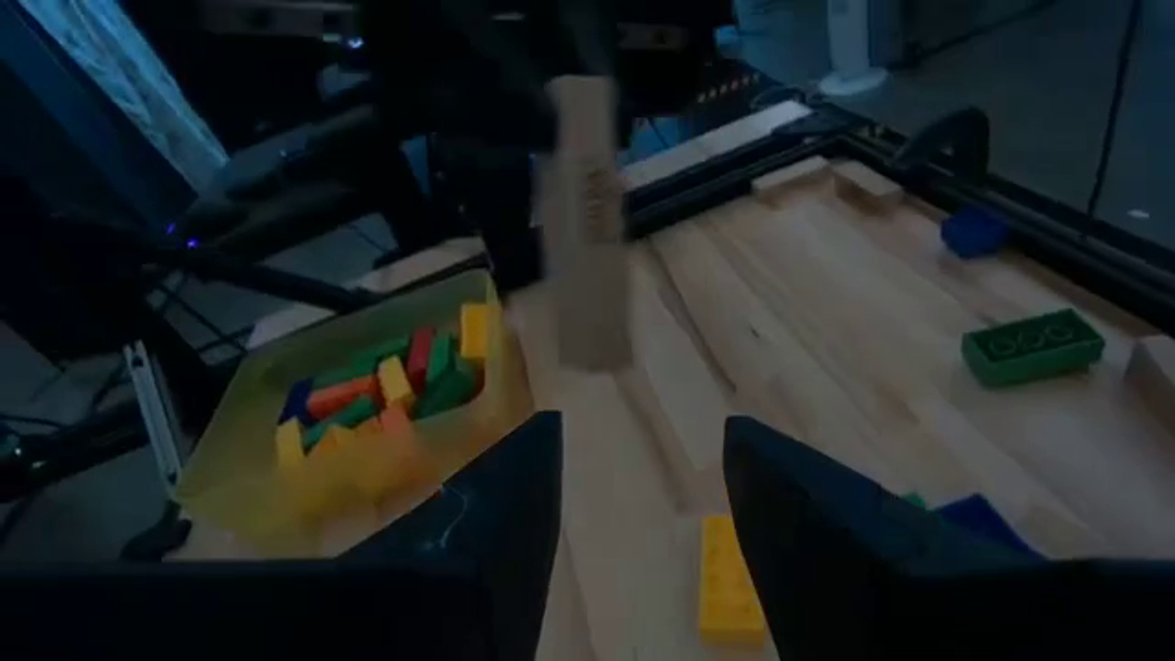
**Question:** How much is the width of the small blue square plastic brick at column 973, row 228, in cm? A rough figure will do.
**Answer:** That'd be about 4 cm.

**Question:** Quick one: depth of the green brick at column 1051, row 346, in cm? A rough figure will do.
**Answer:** Around 36 cm.

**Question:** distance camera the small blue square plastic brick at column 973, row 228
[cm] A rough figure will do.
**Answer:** 45 cm.

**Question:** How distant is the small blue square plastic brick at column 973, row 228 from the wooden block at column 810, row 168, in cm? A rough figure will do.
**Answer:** My estimate is 19 cm.

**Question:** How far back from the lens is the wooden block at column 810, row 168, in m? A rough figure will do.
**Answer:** Around 0.61 m.

